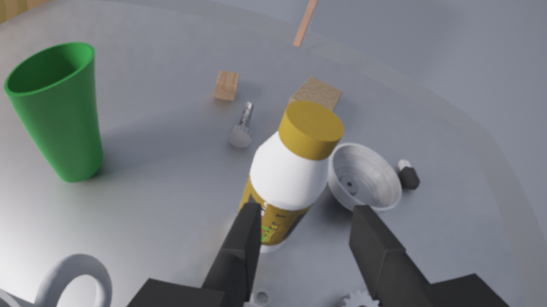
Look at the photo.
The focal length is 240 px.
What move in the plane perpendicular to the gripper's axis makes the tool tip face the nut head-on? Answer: Left by 2.5 cm, down by 6.9 cm.
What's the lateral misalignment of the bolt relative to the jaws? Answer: Left by 5.5 cm.
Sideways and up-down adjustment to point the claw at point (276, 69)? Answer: Left by 3.1 cm, up by 13.4 cm.
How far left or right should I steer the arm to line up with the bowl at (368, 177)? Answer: Right by 8.2 cm.
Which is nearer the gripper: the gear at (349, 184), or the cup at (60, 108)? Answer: The gear.
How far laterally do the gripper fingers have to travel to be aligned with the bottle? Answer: Left by 0.7 cm.
